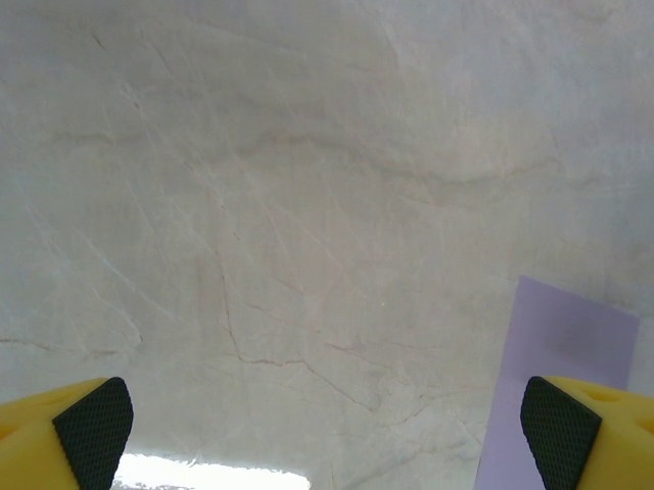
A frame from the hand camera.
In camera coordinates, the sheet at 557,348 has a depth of 12.9 in.
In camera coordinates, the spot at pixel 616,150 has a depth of 14.0 in.
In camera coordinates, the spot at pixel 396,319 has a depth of 9.6 in.
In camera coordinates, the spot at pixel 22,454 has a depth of 2.4 in.
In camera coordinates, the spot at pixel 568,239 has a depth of 12.9 in.
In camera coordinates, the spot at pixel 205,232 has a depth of 7.3 in.
